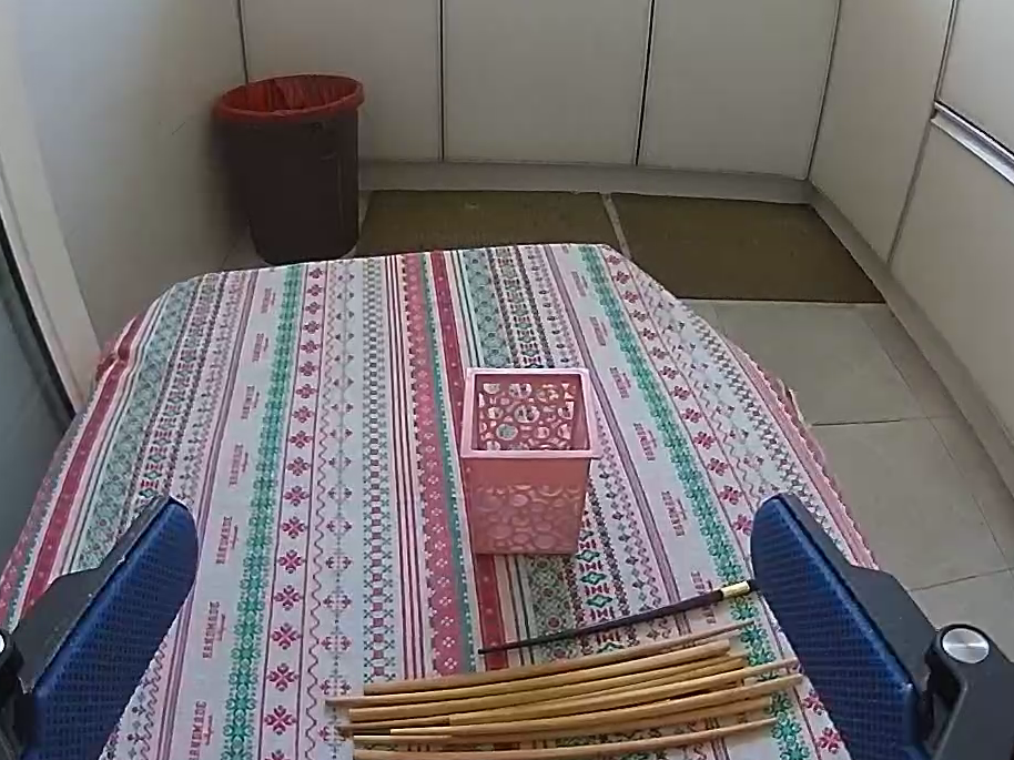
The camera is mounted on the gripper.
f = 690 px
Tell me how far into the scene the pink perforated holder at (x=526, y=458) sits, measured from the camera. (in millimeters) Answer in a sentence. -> In camera coordinates, the pink perforated holder at (x=526, y=458) has a depth of 371 millimeters.
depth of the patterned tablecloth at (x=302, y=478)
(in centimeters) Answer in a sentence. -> The range from the camera to the patterned tablecloth at (x=302, y=478) is 48.0 centimeters.
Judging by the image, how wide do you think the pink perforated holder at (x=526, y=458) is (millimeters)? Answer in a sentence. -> The estimated width of the pink perforated holder at (x=526, y=458) is 73 millimeters.
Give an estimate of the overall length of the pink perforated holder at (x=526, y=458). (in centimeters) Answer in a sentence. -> The actual length of the pink perforated holder at (x=526, y=458) is close to 12.2 centimeters.
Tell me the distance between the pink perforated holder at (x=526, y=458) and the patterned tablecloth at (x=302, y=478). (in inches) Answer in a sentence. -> A string stretched from the pink perforated holder at (x=526, y=458) to the patterned tablecloth at (x=302, y=478) would measure 7.6 inches.
